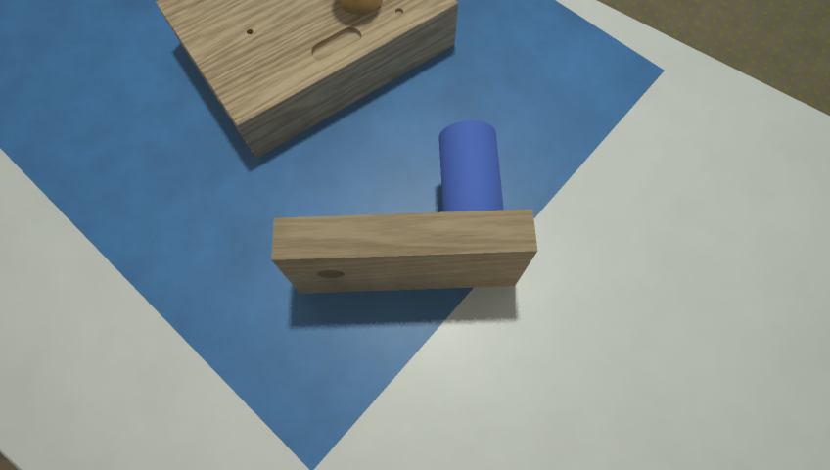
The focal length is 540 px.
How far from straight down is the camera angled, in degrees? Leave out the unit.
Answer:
20
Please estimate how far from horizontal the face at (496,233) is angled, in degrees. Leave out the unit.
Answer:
0
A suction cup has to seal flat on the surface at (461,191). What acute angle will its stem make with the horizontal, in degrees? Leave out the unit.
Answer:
64
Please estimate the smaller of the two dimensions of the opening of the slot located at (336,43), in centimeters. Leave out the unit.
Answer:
1.8
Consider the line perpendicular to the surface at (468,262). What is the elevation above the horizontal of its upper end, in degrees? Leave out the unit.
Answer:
0
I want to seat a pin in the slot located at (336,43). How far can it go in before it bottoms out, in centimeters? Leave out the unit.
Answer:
0.5
